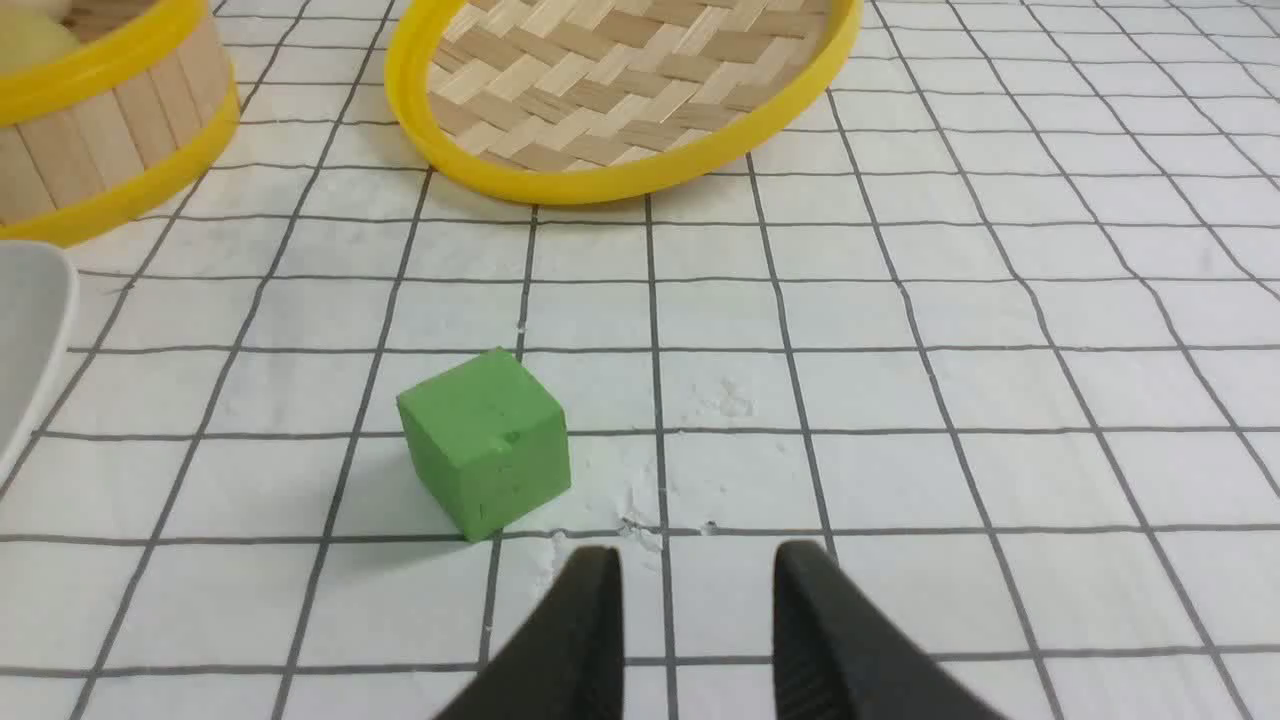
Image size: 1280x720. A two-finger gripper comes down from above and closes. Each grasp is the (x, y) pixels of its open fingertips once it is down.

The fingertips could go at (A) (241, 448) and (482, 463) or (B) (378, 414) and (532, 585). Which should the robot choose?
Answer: B

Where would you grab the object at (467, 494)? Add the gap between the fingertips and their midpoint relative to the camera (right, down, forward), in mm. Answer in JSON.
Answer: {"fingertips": [[364, 473], [610, 493]], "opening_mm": 72, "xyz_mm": [-50, 31, 263]}

